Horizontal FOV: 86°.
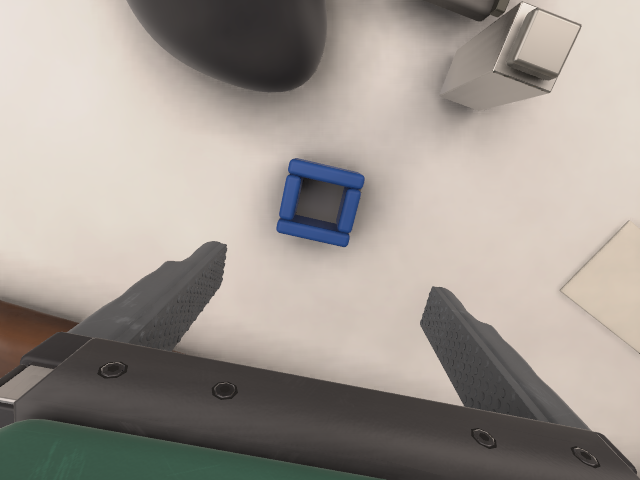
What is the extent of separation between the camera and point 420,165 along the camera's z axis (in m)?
0.24

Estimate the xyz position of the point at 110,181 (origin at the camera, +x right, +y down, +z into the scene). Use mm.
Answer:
(-153, -43, 250)

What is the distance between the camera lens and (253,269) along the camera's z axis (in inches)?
10.47

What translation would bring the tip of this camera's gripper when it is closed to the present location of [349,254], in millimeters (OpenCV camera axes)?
(19, -13, 78)

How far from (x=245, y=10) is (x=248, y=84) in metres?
0.04

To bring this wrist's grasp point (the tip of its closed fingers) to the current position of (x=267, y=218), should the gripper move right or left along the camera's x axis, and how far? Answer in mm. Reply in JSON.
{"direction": "left", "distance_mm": 43}

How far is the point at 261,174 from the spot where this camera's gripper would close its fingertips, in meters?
0.11

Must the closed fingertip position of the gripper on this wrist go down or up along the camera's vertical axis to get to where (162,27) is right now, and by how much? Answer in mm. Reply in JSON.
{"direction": "up", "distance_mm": 141}

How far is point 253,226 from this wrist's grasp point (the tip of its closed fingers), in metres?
0.10

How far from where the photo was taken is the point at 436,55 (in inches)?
8.90

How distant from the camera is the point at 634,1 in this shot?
217 mm

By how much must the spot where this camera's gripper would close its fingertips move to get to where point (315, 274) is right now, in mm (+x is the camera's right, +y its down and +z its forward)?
(-7, 2, 83)

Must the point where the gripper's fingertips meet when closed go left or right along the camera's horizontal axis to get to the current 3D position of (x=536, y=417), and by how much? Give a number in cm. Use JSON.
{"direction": "right", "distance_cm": 5.6}

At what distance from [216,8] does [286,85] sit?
5.0cm

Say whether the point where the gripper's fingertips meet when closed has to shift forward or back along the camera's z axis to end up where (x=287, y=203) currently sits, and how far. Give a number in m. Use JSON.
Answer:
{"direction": "forward", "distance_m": 0.038}

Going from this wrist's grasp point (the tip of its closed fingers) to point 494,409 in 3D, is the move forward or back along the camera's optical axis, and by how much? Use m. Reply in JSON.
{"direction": "back", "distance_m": 0.073}

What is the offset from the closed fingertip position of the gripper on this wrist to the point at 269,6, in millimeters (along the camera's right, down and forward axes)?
(-29, -145, -8)

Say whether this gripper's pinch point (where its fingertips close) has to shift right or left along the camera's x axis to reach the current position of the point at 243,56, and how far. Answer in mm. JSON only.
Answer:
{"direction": "left", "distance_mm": 44}

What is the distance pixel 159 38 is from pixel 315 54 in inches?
3.54

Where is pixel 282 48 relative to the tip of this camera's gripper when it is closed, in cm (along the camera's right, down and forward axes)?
(-2.3, -12.5, -0.4)
